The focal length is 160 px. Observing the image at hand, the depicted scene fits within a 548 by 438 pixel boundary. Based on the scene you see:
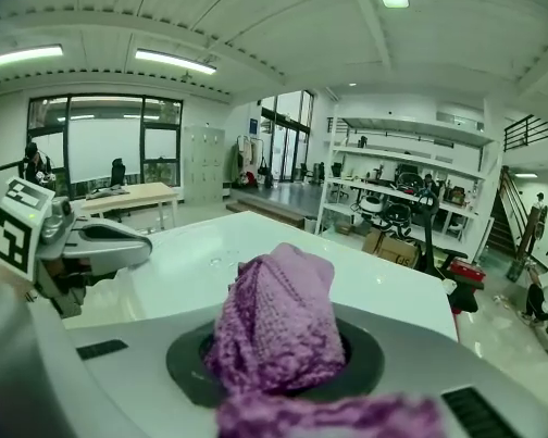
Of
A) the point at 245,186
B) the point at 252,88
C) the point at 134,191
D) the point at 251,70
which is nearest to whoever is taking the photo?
the point at 134,191

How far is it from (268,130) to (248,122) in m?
1.03

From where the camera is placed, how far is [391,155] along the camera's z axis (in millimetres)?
1508

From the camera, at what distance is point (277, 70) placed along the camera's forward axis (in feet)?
7.76

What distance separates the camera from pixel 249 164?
4.61 m

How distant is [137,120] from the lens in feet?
8.73

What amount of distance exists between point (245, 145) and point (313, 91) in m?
4.39

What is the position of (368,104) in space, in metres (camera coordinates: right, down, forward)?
(3.768, -4.594, 5.225)

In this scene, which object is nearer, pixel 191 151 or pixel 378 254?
pixel 378 254

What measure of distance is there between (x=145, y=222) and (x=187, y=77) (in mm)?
2597

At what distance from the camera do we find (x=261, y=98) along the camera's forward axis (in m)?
3.17

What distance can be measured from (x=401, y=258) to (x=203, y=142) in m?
4.20

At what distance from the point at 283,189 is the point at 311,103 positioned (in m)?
4.24

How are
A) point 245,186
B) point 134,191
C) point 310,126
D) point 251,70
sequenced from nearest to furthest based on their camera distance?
1. point 134,191
2. point 251,70
3. point 245,186
4. point 310,126

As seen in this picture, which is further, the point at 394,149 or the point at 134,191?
the point at 394,149

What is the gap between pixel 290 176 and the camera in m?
6.76

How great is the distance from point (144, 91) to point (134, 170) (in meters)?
1.75

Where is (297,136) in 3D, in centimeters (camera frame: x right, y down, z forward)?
(94.4, -337.2, 621.3)

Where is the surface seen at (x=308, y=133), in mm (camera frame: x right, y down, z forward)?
(1482, -3744, 6557)

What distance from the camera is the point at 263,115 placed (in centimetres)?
492.5

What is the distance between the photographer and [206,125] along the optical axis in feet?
10.87

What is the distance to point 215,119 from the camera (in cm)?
376.6
